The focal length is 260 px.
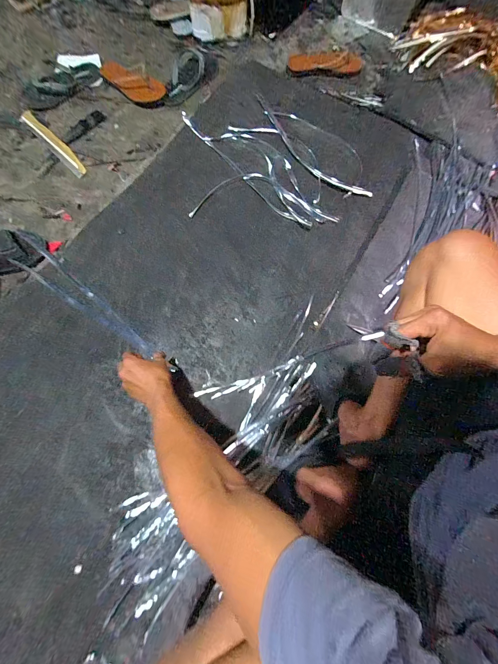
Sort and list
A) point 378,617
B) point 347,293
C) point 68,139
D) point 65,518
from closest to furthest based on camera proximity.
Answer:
point 378,617
point 65,518
point 347,293
point 68,139

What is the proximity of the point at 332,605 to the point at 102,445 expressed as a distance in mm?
567

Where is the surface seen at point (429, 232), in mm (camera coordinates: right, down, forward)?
(496, -273, 710)

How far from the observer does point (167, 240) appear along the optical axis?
71.2cm

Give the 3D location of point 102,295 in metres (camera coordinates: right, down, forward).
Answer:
(-0.372, -0.094, 0.659)

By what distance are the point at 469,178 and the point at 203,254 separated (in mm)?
797

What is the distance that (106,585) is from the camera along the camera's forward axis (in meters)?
0.463

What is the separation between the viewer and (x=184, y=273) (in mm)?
692

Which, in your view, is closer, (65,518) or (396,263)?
(65,518)

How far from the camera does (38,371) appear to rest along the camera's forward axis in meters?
0.592

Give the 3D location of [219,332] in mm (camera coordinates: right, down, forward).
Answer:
(-75, 0, 653)

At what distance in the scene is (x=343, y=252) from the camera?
2.337 feet

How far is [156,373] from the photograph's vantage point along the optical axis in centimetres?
45.3

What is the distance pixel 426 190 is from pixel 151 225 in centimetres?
78.9

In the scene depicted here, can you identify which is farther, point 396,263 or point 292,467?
point 396,263

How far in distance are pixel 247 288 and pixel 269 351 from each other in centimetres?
17.7

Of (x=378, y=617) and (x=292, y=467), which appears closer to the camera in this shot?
(x=378, y=617)

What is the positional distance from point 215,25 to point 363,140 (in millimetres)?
678

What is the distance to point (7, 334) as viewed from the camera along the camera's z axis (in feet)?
1.976

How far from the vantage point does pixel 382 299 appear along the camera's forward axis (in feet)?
2.269

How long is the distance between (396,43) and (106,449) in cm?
152.1

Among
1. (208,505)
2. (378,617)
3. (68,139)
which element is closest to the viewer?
(378,617)

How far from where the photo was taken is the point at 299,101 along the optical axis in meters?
0.793
